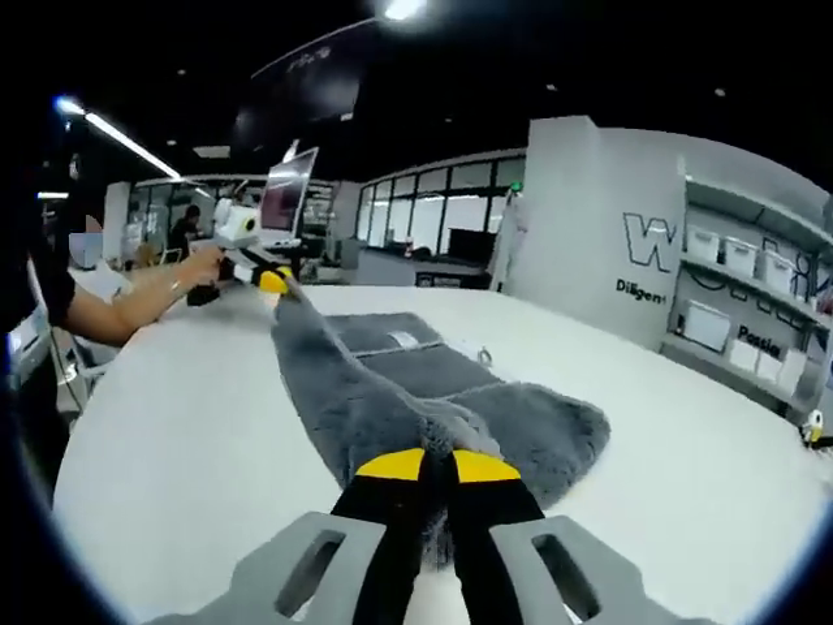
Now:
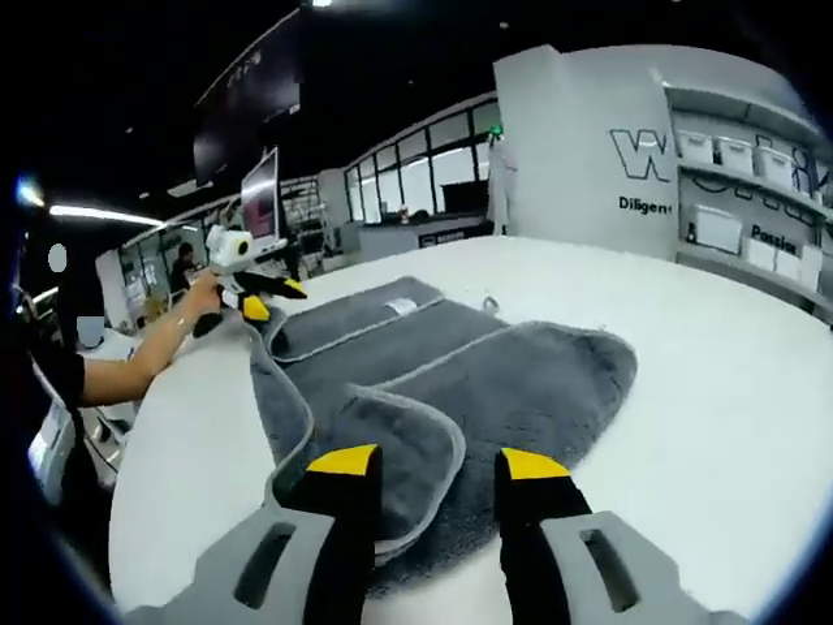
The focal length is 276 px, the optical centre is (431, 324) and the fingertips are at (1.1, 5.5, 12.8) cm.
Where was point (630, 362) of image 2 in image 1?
[605, 431]
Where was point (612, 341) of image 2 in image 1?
[593, 412]
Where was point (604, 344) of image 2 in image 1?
[586, 413]
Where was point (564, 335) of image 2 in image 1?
[551, 399]
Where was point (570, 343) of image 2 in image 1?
[556, 406]
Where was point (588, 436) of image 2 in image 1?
[565, 482]
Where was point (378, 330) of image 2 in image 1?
[380, 356]
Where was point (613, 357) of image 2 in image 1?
[592, 425]
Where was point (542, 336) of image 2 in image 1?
[532, 396]
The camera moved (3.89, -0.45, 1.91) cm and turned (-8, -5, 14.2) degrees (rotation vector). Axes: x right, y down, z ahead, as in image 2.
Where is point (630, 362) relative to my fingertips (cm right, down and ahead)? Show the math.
Same point in image 1: (605, 431)
Lens distortion: too large to triangulate
Depth by eye ≈ 19.7 cm
Right of the camera ≈ 17.7 cm
Down from the camera ≈ 3.4 cm
From the fingertips = (right, down, depth) − fingertips = (17.7, 3.4, 19.7) − (1.1, 5.5, 12.8) = (16.6, -2.1, 6.9) cm
Is that point where the fingertips would close? no
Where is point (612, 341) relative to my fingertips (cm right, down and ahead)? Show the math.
Same point in image 1: (593, 412)
Lens distortion: too large to triangulate
Depth by eye ≈ 22.0 cm
Right of the camera ≈ 17.1 cm
Down from the camera ≈ 1.6 cm
From the fingertips = (right, down, depth) − fingertips = (17.1, 1.6, 22.0) − (1.1, 5.5, 12.8) = (16.0, -3.9, 9.2) cm
Is that point where the fingertips would close? no
